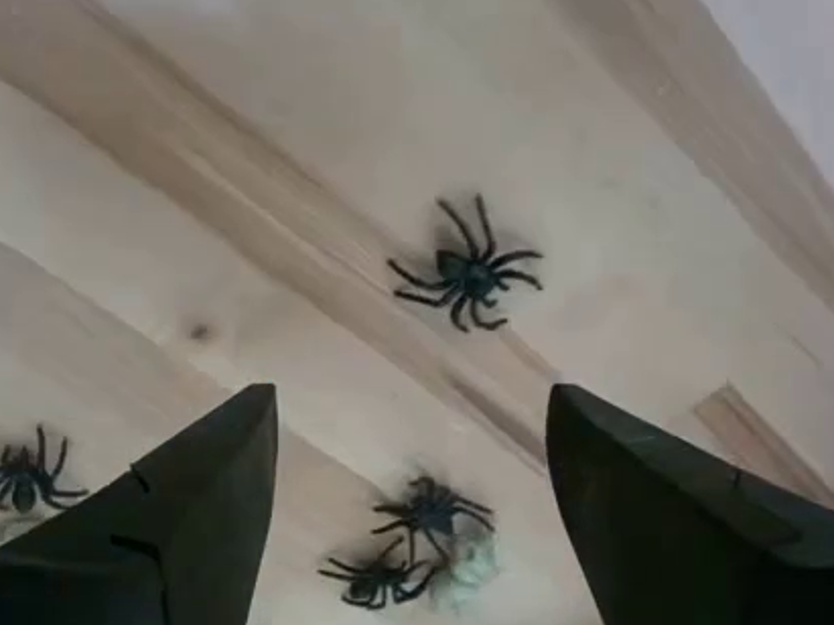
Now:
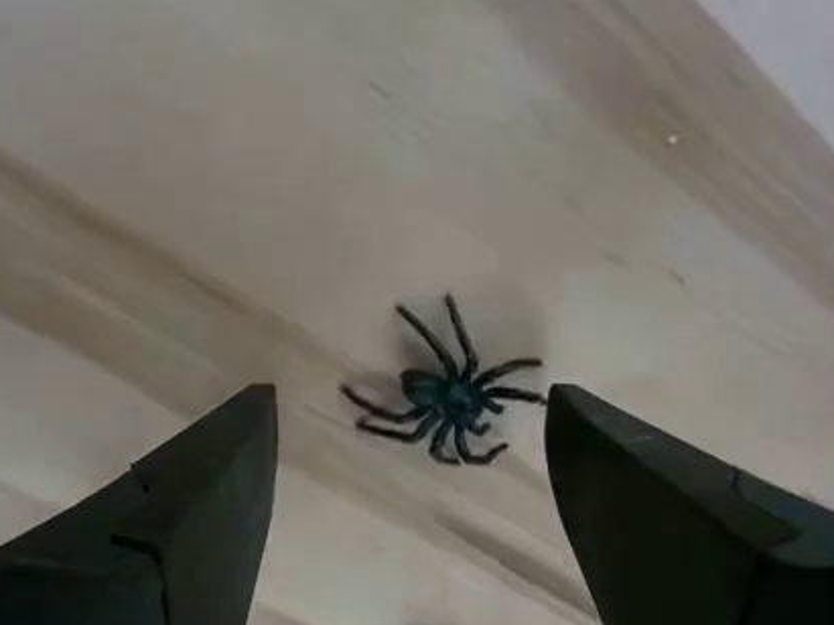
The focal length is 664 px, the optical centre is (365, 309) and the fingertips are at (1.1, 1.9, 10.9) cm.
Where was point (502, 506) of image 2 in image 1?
[495, 370]
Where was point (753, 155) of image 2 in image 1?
[715, 106]
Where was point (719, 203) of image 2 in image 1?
[686, 142]
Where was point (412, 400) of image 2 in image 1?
[442, 274]
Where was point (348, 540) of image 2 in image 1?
[372, 387]
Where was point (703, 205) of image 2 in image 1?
[673, 142]
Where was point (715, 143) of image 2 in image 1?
[688, 93]
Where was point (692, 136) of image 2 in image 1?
[672, 86]
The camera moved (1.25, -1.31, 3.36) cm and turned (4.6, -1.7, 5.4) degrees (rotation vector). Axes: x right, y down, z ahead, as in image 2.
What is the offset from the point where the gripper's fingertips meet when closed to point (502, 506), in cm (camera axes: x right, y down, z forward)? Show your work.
Match in image 1: (495, 370)
Lens distortion: small
Corrected for the turn = (495, 370) rotated by (-4.6, 1.7, -5.4) degrees = (525, 411)
Parallax in y = 411 − 506 = -95 px
Pixels from centre = 411 − 309 = 102 px
Depth = (focal length × move down − pixels from centre × move ahead) ÷ parallax = (664 × (-1.31) − 102 × 3.36) ÷ (-95) = (-869.84 − 342.72) ÷ (-95) = -1212.56 ÷ (-95) = 12.8 cm
Right of the camera = (x − centre x) × depth ÷ focal length = (502 − 365) × 12.8 ÷ 664 = 2.6 cm
Down from the camera = (y − centre y) × depth ÷ focal length = (506 − 309) × 12.8 ÷ 664 = 3.8 cm
Offset = (right, down, depth) − fingertips = (2.6, 3.8, 12.8) − (1.1, 1.9, 10.9) = (1.5, 1.9, 1.9) cm
Between the fingers? no
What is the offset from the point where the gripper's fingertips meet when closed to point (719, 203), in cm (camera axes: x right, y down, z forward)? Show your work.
Match in image 1: (686, 142)
Lens distortion: small
Corrected for the turn = (686, 142) rotated by (-4.6, 1.7, -5.4) degrees = (690, 166)
Parallax in y = 166 − 203 = -37 px
Pixels from centre = 166 − 309 = -143 px
Depth = (focal length × move down − pixels from centre × move ahead) ÷ parallax = (664 × (-1.31) − (-143) × 3.36) ÷ (-37) = (-869.84 − (-480.48)) ÷ (-37) = -389.36 ÷ (-37) = 10.5 cm
Right of the camera = (x − centre x) × depth ÷ focal length = (719 − 365) × 10.5 ÷ 664 = 5.6 cm
Down from the camera = (y − centre y) × depth ÷ focal length = (203 − 309) × 10.5 ÷ 664 = -1.7 cm
Offset = (right, down, depth) − fingertips = (5.6, -1.7, 10.5) − (1.1, 1.9, 10.9) = (4.5, -3.6, -0.4) cm
Between the fingers? no
